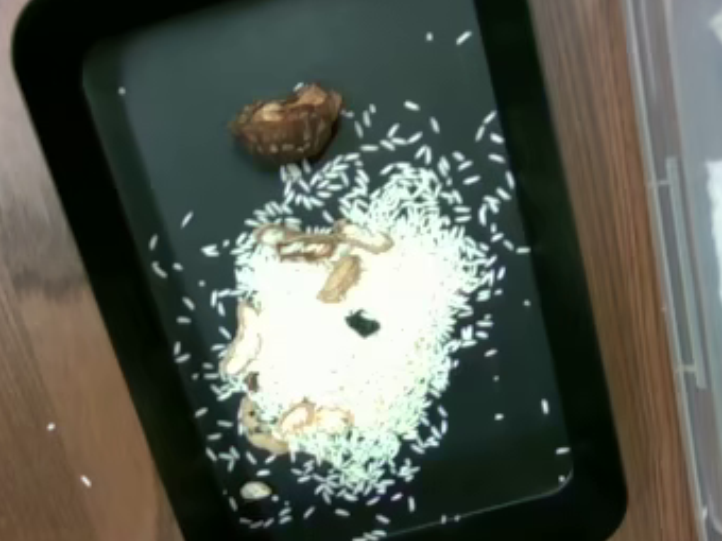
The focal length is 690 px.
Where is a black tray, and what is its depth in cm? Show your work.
Pixel: (139, 71)
Opposite edges: (105, 319), (572, 222)
Size in pixels = sqrt((572 - 105)**2 + (319 - 222)**2) = 477 px
Actual size ~ 19.6 cm
Distance from the camera = focal length * actual size / size in pixels = 690 * 19.6 / 477 = 28.4 cm
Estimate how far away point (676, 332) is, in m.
0.314
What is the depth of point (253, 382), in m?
0.315
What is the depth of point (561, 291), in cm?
29.5
